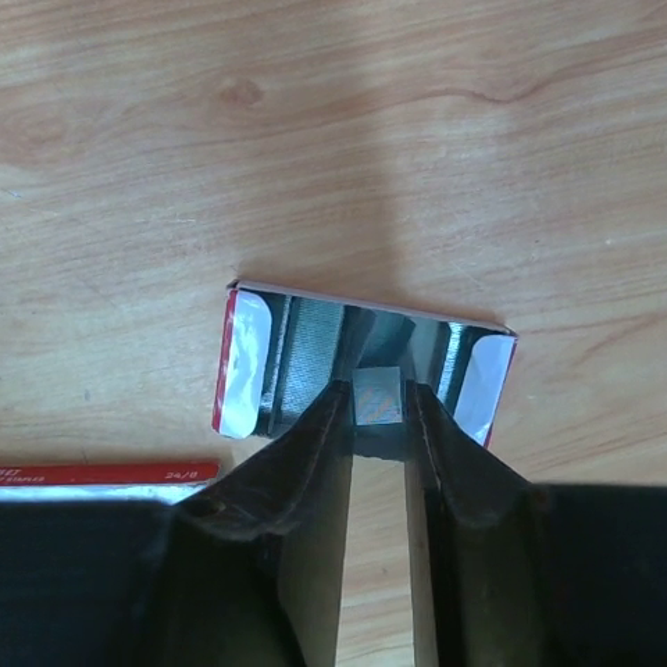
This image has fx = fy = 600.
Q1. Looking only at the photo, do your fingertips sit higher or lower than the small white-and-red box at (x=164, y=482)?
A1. higher

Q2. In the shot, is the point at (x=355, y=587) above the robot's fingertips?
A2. no

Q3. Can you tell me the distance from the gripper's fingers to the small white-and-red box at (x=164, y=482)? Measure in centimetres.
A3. 5.8 centimeters

